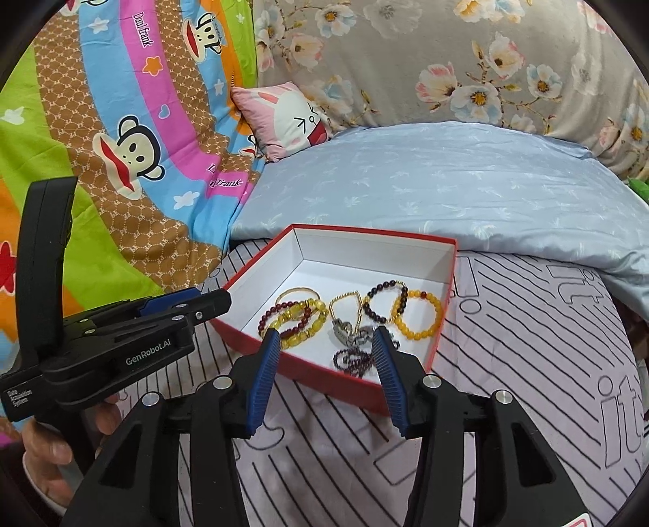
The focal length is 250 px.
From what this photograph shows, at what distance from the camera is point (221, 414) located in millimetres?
62

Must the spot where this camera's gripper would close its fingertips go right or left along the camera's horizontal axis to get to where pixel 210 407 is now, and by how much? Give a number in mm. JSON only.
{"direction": "left", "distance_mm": 36}

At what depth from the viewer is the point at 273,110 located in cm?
76.9

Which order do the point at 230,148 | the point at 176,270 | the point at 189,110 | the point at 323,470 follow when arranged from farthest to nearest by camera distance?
the point at 230,148 > the point at 189,110 > the point at 176,270 > the point at 323,470

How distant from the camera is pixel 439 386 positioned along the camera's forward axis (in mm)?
71

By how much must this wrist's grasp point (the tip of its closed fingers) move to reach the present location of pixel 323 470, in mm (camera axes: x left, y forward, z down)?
(3, 28, 122)

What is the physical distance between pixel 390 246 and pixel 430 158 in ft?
1.43

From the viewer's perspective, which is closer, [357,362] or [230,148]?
[357,362]

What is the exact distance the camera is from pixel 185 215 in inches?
17.97

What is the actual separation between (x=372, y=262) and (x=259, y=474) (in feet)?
0.91

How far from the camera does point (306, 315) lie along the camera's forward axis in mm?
291

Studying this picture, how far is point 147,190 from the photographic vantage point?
414 millimetres

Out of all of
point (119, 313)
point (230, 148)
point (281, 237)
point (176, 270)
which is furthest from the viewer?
point (230, 148)

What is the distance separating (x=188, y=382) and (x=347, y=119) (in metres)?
1.12

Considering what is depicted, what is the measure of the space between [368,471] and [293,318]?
7.52 inches

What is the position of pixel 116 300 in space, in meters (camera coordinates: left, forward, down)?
(0.324, 0.287, 0.042)

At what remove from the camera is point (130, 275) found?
336 millimetres

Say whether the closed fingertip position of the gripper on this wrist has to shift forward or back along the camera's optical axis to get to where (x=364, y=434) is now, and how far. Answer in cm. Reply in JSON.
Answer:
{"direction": "forward", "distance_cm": 4.7}

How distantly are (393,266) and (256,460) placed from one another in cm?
26.9

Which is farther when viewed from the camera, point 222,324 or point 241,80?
point 241,80

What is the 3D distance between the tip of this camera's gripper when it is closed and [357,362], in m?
0.12

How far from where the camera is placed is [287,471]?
6.31 inches

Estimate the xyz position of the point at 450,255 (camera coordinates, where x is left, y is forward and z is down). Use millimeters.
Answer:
(-141, 261, -20)

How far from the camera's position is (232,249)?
489 millimetres

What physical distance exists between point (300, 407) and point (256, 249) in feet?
1.02

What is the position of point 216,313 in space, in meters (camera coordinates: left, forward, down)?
(0.079, 0.168, 0.029)

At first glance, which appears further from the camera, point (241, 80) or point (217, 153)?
point (241, 80)
